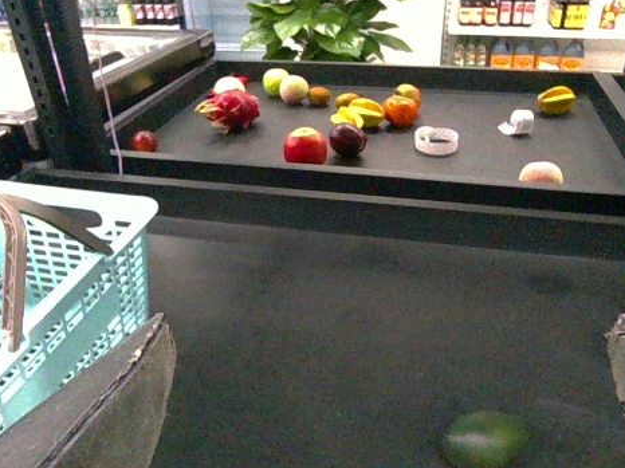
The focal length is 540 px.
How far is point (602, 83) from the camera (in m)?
1.372
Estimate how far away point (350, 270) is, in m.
0.824
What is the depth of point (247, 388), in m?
0.636
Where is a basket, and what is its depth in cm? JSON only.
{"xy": [91, 309], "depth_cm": 54.4}
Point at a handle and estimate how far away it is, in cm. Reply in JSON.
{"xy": [8, 207], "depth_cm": 42.7}
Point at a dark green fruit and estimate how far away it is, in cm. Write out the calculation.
Position in the image: (483, 441)
Endpoints: (441, 442), (525, 442)
Apparent size = 525 - 441 = 84 px
True size ≈ 8.2 cm
Depth = focal length × true size / apparent size = 540 × 8.2 / 84 = 52.7 cm
